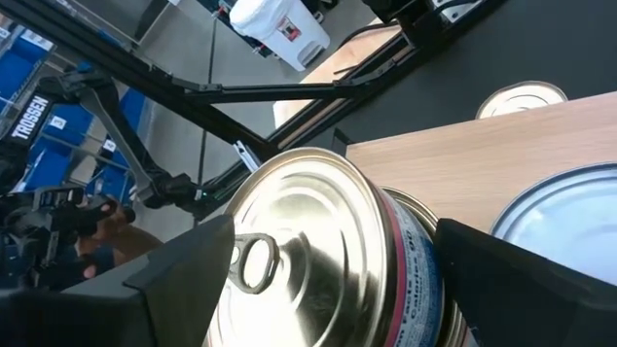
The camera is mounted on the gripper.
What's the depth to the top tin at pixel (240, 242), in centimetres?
about 11.0 centimetres
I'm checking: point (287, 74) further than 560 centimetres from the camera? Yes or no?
no
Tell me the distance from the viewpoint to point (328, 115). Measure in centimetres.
about 58.0 centimetres
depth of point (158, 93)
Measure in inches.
about 19.3 inches
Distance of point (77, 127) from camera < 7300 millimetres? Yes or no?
yes
